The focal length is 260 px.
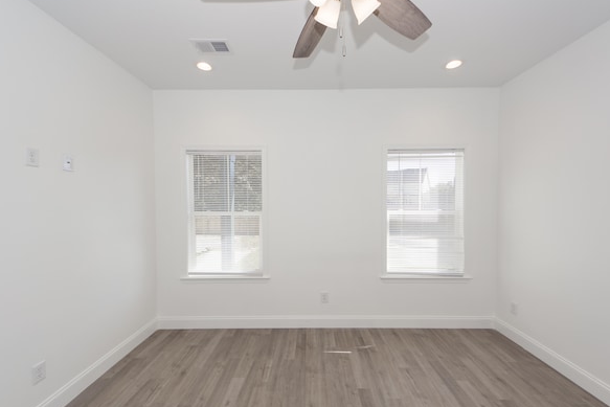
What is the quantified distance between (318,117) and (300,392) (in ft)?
8.70

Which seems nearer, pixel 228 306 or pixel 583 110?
pixel 583 110

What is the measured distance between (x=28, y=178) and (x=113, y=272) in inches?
42.5

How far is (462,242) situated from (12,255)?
12.8 feet

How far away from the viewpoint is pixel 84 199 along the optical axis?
2.10 meters

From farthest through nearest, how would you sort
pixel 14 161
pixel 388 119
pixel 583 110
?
pixel 388 119
pixel 583 110
pixel 14 161

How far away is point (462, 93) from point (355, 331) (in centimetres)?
297

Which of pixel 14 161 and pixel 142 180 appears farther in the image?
pixel 142 180

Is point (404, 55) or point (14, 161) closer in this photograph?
point (14, 161)

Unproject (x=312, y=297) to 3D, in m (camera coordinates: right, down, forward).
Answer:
(0.09, 1.10, 3.09)

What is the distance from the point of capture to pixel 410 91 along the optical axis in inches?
118

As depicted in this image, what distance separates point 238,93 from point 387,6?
218 cm

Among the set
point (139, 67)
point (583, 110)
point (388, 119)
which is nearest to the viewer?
point (583, 110)

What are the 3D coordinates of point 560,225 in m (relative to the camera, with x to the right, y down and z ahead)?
(2.19, 0.19, 2.25)

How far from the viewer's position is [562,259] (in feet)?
7.34

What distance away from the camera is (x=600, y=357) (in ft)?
6.44

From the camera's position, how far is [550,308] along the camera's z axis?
7.70 ft

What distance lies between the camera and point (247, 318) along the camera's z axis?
308 cm

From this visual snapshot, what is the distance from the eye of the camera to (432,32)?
1996 mm

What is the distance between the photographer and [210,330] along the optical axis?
3.05 m

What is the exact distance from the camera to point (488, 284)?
304 centimetres

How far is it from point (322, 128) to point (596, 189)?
2.38 m

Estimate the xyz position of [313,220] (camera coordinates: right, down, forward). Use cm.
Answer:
(10, 19, 308)
